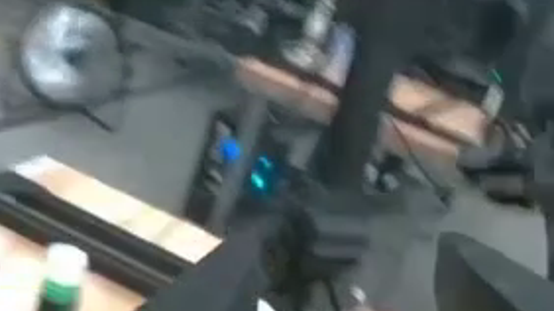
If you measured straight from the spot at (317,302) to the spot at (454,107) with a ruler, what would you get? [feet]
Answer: Roughly 5.4 ft in a straight line.
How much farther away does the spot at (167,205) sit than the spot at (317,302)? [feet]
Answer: Estimated 7.1 ft.
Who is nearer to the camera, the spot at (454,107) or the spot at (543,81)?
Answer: That's the spot at (543,81).
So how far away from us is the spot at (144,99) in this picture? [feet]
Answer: Depth: 13.5 ft.
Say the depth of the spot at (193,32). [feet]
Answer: 16.2 ft from the camera.
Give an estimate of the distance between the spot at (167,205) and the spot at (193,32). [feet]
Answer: The distance is about 8.0 ft.
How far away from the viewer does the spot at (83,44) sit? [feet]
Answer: Close to 11.1 ft.
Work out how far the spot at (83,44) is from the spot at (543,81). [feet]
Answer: Around 10.9 ft, point to point.
